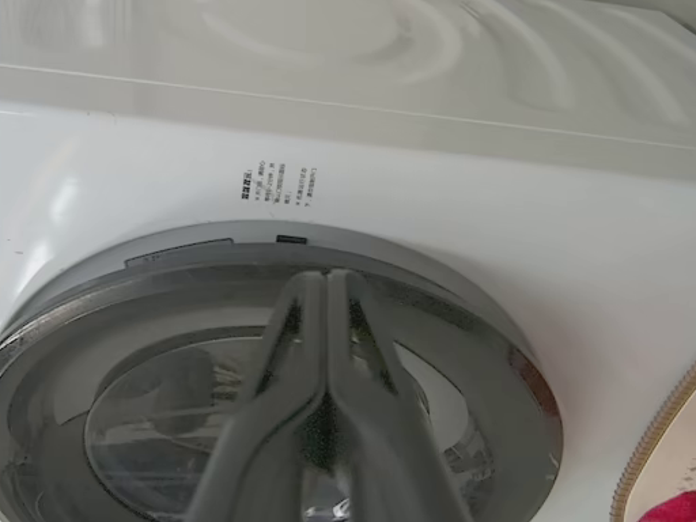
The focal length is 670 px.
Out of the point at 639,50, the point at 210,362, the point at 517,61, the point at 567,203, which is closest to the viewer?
the point at 567,203

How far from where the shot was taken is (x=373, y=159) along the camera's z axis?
0.438 m

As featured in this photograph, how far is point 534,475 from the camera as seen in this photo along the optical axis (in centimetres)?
57.8

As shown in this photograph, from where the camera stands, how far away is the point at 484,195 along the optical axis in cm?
45.9

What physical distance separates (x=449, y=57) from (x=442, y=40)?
6.3 cm

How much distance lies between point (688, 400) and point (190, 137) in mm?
451

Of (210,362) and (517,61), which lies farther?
(517,61)

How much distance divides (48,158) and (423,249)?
0.861 feet

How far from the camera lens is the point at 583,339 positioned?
543 millimetres

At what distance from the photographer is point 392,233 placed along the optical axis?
0.473m

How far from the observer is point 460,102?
1.682 feet

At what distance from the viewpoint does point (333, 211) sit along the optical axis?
45.9 centimetres

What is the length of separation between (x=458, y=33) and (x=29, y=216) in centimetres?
45.4

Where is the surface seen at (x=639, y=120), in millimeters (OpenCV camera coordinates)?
(230, -112, 542)

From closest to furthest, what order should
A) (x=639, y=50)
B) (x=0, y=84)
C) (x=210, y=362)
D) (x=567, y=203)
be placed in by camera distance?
(x=0, y=84), (x=567, y=203), (x=210, y=362), (x=639, y=50)

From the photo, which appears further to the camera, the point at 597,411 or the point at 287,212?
the point at 597,411

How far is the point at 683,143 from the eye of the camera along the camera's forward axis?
0.511 metres

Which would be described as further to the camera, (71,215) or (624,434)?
(624,434)

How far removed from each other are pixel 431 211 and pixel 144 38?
0.868 feet

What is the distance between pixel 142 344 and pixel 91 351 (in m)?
0.036

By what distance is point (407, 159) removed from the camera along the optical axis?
0.440m

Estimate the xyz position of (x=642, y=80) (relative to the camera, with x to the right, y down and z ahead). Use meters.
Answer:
(0.274, -0.169, 0.637)

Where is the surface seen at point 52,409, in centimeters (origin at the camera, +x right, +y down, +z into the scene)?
(-23.6, 11.9, 51.8)
